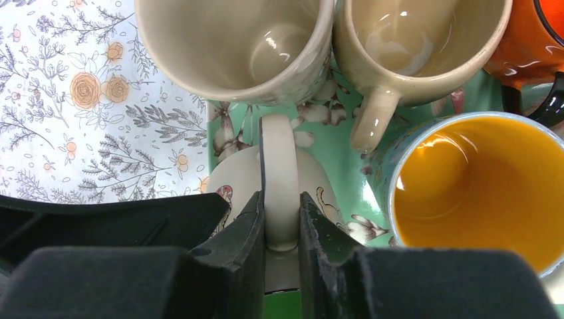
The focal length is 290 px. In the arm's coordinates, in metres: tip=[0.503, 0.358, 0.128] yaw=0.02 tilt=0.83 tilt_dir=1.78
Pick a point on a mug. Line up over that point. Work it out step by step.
Mug: at (414, 46)
Going straight down, the gripper lands at: (310, 173)
Gap right in the image ≈ 0.086 m
Gap up in the image ≈ 0.107 m
Image right, in the arm's axes = (cos(yaw), sin(yaw)) = (cos(0.02), sin(0.02)) = (1.000, 0.020)
Image up, in the arm's axes = (-sin(yaw), cos(yaw)) = (-0.020, 1.000)
Move = gap right × image right + gap up × image up = 0.086 × (1.000, 0.020) + 0.107 × (-0.020, 1.000) = (0.084, 0.109) m
Target = tip + move = (0.503, 0.358) + (0.084, 0.109) = (0.587, 0.467) m
Distance to move = √(0.084² + 0.109²) = 0.138 m
Lined up before moving (within 0.02 m)? 0.138 ≥ 0.02, so no
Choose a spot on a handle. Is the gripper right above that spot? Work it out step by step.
Handle: at (279, 162)
Going straight down, the gripper lands at: (310, 173)
Gap right in the image ≈ 0.003 m
Gap up in the image ≈ 0.021 m
Image right, in the arm's axes = (cos(yaw), sin(yaw)) = (cos(0.02), sin(0.02)) = (1.000, 0.020)
Image up, in the arm's axes = (-sin(yaw), cos(yaw)) = (-0.020, 1.000)
Move = gap right × image right + gap up × image up = 0.003 × (1.000, 0.020) + 0.021 × (-0.020, 1.000) = (0.003, 0.021) m
Target = tip + move = (0.503, 0.358) + (0.003, 0.021) = (0.506, 0.379) m
Distance to move = √(0.003² + 0.021²) = 0.021 m
Lined up (within 0.02 m)? 0.021 ≥ 0.02, so no
